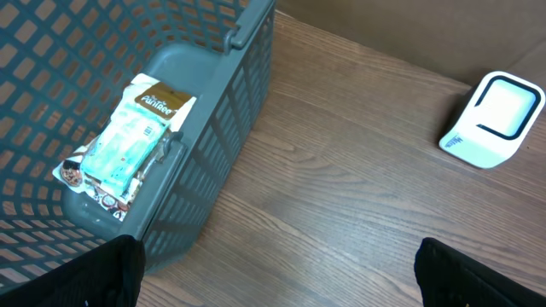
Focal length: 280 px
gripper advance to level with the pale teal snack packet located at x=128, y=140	307 millimeters.
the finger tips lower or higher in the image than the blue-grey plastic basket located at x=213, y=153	Lower.
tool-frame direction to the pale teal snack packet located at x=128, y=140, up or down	Down.
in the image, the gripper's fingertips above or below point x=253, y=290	Above.
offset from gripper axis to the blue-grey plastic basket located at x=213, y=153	67 millimeters left, 64 millimeters down.
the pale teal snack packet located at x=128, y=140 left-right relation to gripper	Left.
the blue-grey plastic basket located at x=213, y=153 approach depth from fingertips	208 millimeters.
